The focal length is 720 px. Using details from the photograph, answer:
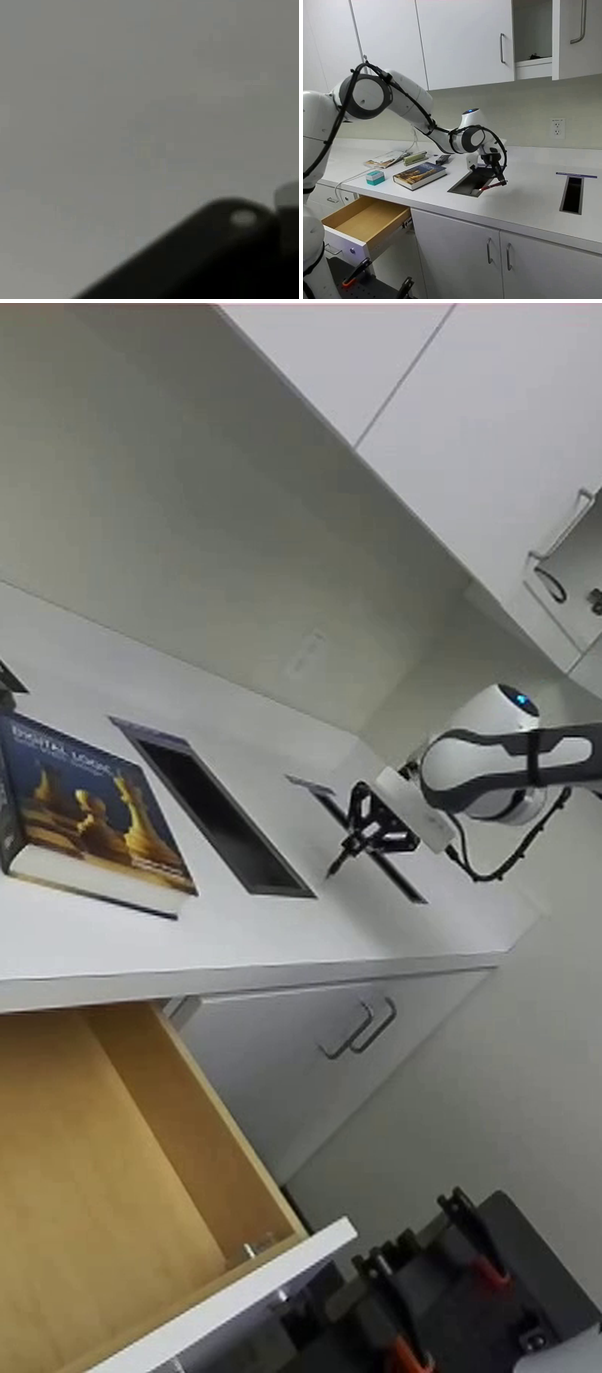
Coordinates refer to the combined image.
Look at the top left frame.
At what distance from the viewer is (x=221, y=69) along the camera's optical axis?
0.221 meters

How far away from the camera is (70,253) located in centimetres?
27.9

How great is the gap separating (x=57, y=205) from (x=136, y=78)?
6.2 cm

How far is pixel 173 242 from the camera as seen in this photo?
0.378ft

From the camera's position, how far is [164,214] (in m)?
0.266

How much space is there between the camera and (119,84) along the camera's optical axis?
22.4cm

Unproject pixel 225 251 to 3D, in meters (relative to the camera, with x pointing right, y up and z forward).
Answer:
(0.012, -0.016, 0.111)

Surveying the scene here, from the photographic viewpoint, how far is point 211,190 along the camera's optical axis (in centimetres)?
25.9

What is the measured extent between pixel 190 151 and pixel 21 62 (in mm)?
64

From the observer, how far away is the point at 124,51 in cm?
21.6

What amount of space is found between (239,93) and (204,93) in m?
0.011

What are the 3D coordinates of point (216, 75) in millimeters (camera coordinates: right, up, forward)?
(21, 23, 223)

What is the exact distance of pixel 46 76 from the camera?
0.222 meters

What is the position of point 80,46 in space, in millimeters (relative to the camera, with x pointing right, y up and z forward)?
(-20, 31, 214)

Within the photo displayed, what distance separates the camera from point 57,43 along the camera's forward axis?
214mm
